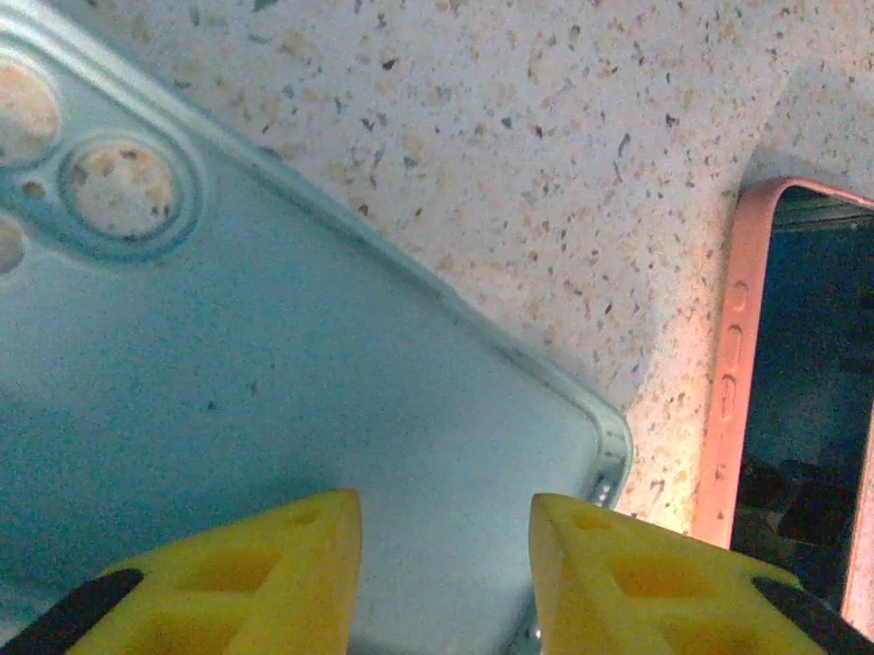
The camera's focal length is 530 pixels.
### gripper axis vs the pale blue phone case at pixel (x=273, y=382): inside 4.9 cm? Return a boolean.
true

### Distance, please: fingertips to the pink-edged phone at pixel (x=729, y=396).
My estimate: 95 mm.

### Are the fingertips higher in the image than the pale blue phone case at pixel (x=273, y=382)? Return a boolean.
False.

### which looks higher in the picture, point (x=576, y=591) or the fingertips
The fingertips are higher in the picture.

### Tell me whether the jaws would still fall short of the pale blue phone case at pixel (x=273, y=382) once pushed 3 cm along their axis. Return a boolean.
false

